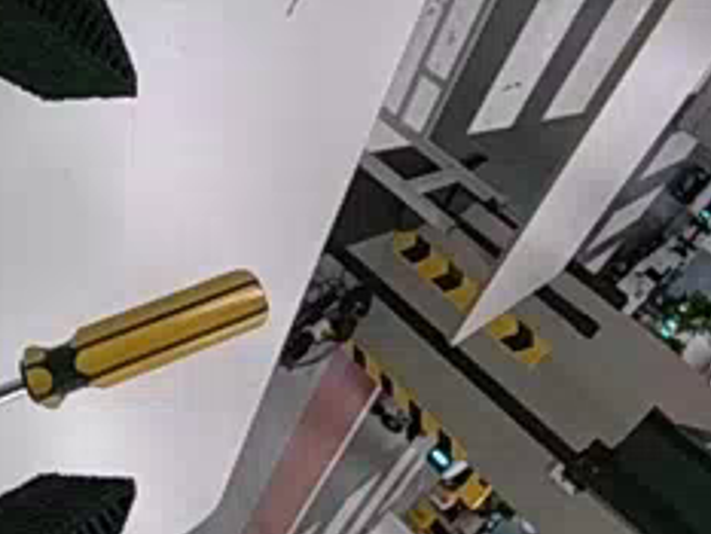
closer to viewer the surface at x=184, y=132 vs the surface at x=614, y=489: the surface at x=184, y=132
measured depth of the surface at x=538, y=59: 268 centimetres
the surface at x=697, y=163 range from camera: 963 centimetres
greater camera distance (the surface at x=35, y=459, the surface at x=608, y=123): the surface at x=608, y=123
the surface at x=697, y=163 / the surface at x=309, y=96 distance: 1057 centimetres
the surface at x=309, y=96 z distance from camera: 49 centimetres
